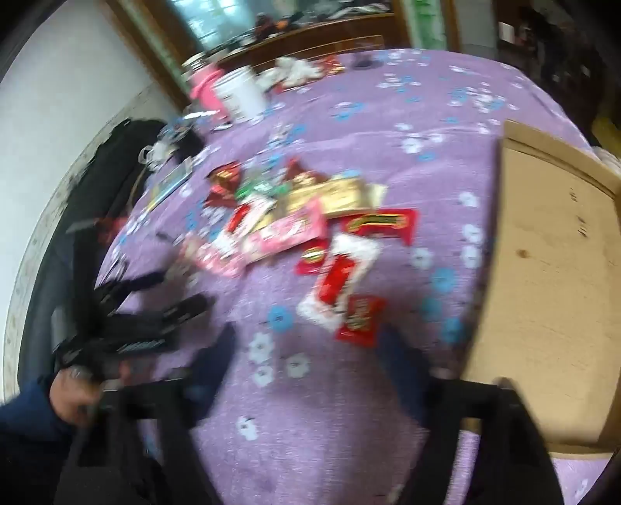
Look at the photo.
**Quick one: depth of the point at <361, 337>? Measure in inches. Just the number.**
7

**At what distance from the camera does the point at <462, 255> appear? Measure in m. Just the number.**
0.17

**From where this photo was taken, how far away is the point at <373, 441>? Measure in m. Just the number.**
0.13

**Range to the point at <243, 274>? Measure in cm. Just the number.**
23

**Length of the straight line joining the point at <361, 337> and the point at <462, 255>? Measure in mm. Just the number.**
107

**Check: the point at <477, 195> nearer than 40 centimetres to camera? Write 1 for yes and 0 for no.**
1

